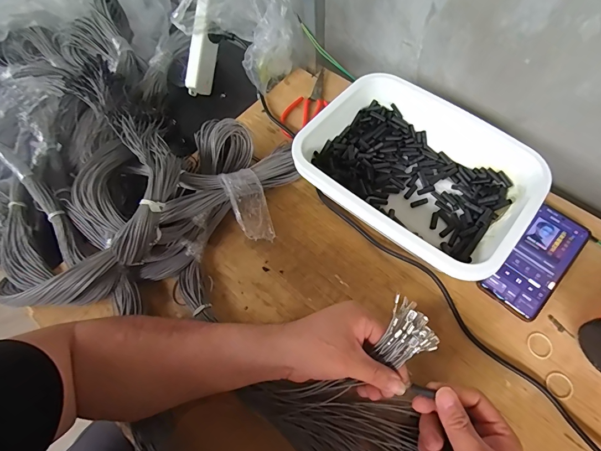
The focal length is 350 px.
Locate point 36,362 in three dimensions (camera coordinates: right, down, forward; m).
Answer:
(-0.295, 0.154, 0.398)

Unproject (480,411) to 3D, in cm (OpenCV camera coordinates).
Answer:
(16.6, 17.2, 31.2)

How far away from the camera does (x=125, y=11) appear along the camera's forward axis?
745 mm

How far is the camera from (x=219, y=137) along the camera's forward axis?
48.6cm

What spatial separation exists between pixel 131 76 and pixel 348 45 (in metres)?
0.41

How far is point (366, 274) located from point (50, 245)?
50.3cm

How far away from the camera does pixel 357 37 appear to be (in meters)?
0.64

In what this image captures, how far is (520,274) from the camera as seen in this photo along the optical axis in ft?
1.44

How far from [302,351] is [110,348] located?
7.76 inches

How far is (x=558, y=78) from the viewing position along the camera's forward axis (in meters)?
0.45

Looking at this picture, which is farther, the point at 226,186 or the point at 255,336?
the point at 226,186

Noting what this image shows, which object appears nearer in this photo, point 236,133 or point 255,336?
point 255,336

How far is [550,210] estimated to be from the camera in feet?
1.55

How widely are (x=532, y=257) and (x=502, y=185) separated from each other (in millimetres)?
105

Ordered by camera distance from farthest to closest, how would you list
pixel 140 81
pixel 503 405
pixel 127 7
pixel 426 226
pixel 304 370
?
pixel 127 7 > pixel 140 81 > pixel 426 226 > pixel 503 405 > pixel 304 370

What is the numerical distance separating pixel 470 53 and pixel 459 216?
0.25 meters

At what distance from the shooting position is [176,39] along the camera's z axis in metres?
0.68

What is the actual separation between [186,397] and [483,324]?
1.175 ft

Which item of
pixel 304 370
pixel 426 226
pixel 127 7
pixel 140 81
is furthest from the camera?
pixel 127 7

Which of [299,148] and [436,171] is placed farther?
[436,171]

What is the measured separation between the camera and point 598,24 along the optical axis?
1.280ft

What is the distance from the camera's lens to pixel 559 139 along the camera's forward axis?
49.8 centimetres

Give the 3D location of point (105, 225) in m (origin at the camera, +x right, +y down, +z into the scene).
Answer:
(-0.233, 0.000, 0.428)
